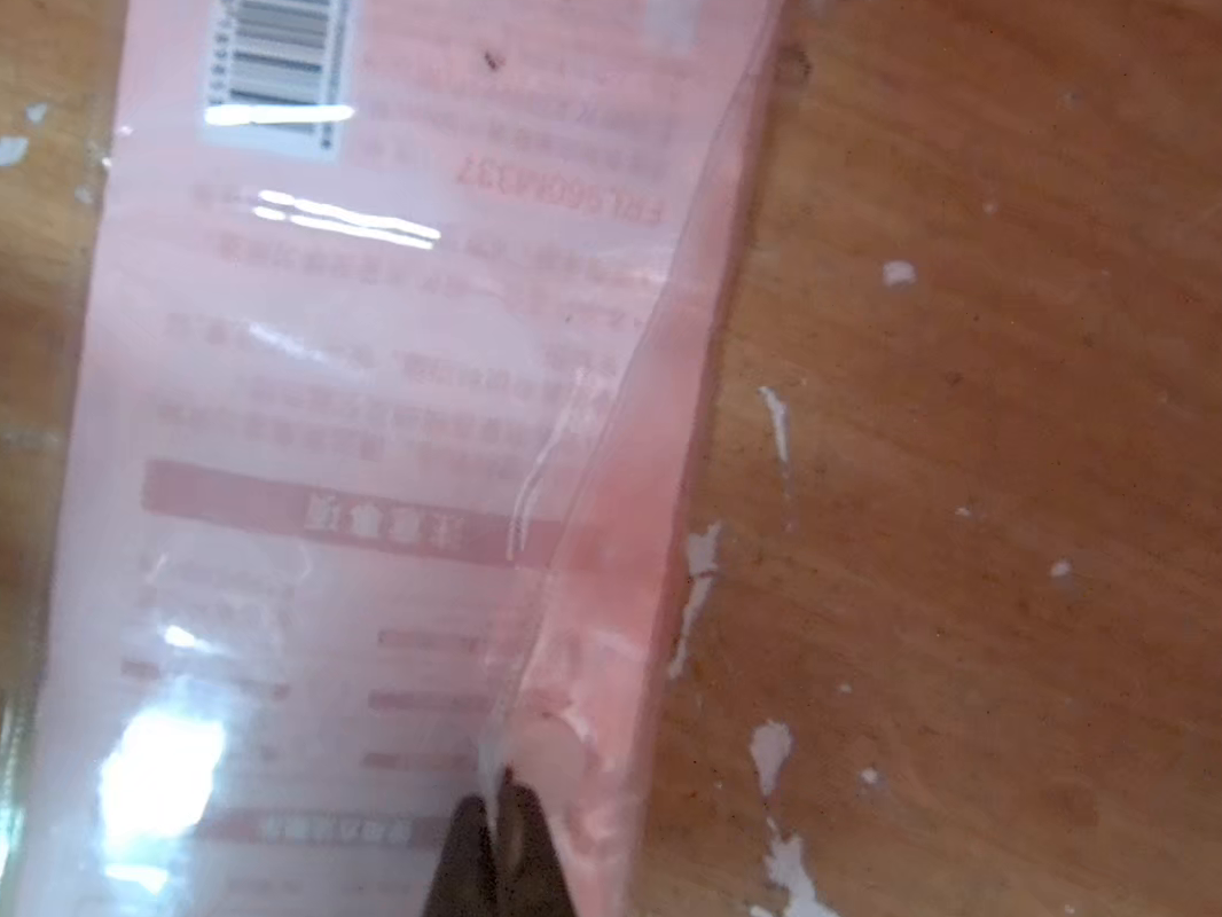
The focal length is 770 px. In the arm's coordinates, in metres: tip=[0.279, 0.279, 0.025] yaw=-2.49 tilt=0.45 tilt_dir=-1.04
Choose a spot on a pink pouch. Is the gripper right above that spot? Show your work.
Pink pouch: at (444, 86)
Spot straight below the gripper: (500, 789)
Gap right in the picture ≈ -0.008 m
Gap up in the picture ≈ 0.089 m
Picture right, in the arm's axes = (cos(yaw), sin(yaw)) = (cos(-2.49), sin(-2.49)) = (-0.795, -0.606)
Picture up, in the arm's axes = (-sin(yaw), cos(yaw)) = (0.606, -0.795)
Move = gap right × picture right + gap up × picture up = -0.008 × (-0.795, -0.606) + 0.089 × (0.606, -0.795) = (0.060, -0.066) m
Target = tip + move = (0.279, 0.279) + (0.060, -0.066) = (0.339, 0.213) m
Length of the move = √(0.060² + (-0.066)²) = 0.089 m
Lined up (within 0.02 m)? 0.089 ≥ 0.02, so no
